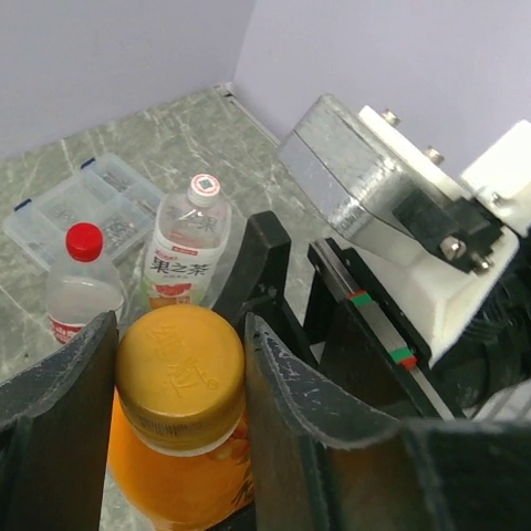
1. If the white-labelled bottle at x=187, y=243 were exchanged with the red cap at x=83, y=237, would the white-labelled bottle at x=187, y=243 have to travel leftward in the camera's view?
yes
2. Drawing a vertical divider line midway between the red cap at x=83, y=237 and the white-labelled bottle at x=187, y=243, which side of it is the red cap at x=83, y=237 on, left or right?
left
